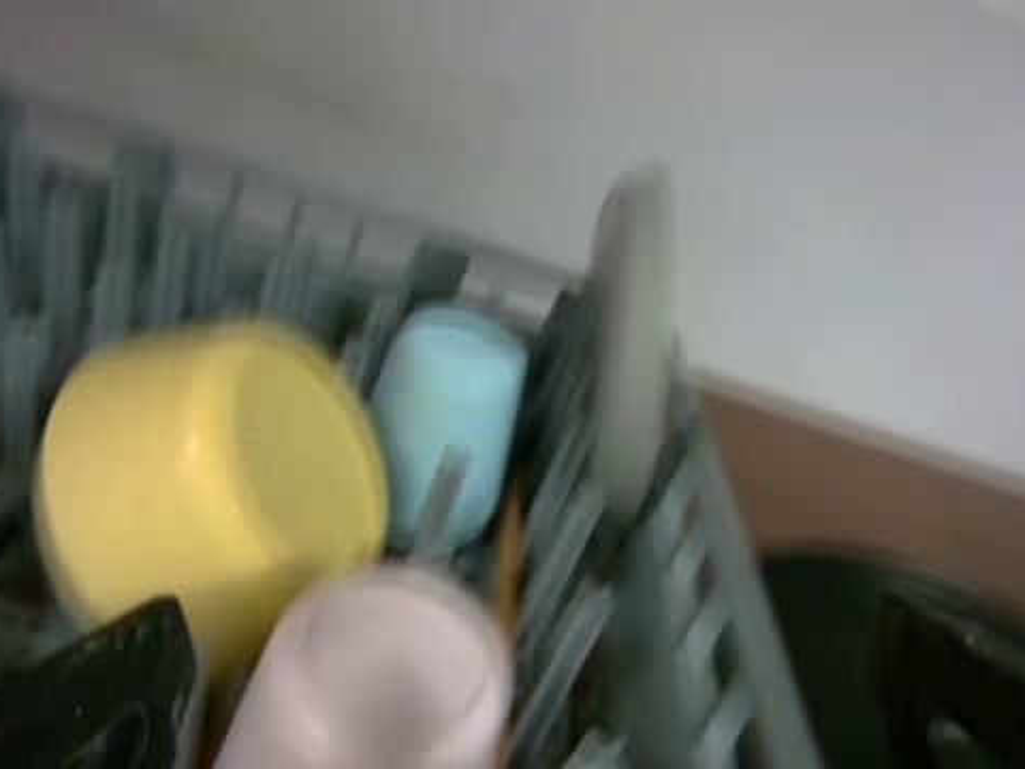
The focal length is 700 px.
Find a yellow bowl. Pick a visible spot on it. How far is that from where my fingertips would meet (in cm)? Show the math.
Where the fingertips would meet: pixel (528, 631), depth ≈ 9.5 cm
Yellow bowl: pixel (214, 477), depth ≈ 18.8 cm
Forward = object depth - fingertip depth = 18.8 - 9.5 = 9.3 cm
Right of the fingertips ≈ -8.6 cm
Down from the fingertips ≈ -0.9 cm
Distance = √(forward² + right² + down²) = √(9.3² + (-8.6)² + (-0.9)²) = 12.7 cm
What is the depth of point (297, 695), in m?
0.145
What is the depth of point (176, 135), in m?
0.570
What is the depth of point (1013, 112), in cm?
54.1
